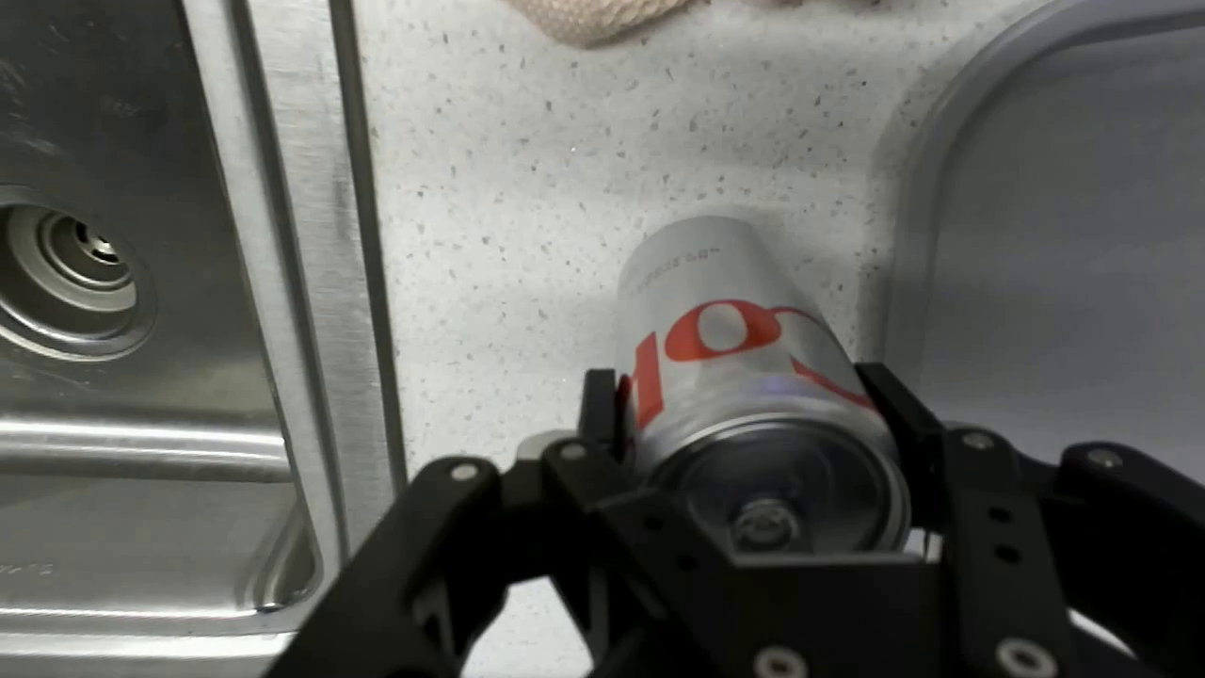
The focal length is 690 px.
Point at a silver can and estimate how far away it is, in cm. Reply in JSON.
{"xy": [738, 376], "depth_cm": 13.6}
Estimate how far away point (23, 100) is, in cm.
34.1
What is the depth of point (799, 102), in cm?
22.4
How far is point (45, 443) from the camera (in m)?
0.44
